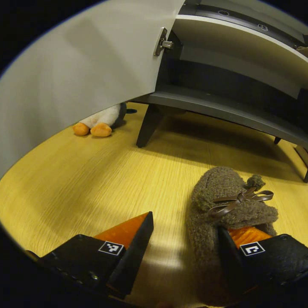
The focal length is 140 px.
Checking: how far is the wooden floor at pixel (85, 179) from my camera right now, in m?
0.167
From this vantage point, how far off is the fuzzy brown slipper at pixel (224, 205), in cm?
9.6
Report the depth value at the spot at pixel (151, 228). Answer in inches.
4.6
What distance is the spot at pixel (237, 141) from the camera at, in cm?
29.2
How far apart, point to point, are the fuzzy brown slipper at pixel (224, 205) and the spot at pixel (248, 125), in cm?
13.2
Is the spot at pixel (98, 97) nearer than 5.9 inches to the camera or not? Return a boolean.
True
